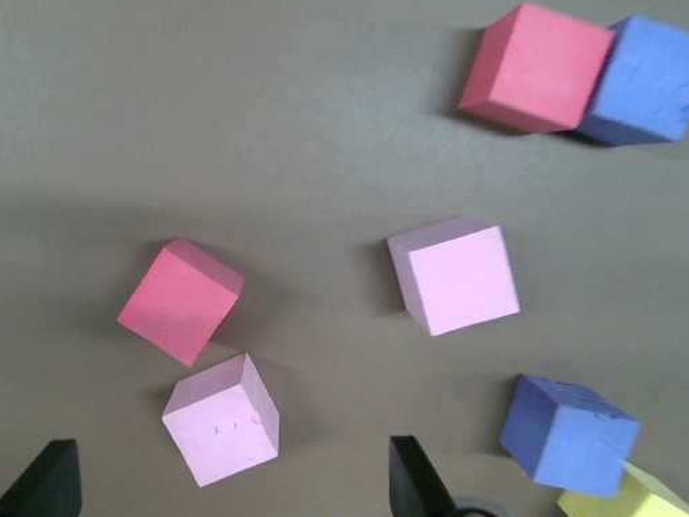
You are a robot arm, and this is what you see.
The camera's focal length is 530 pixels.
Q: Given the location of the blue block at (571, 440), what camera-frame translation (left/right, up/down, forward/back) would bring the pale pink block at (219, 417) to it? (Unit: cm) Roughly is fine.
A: right 24 centimeters, down 2 centimeters, back 0 centimeters
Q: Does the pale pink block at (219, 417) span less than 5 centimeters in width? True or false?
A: false
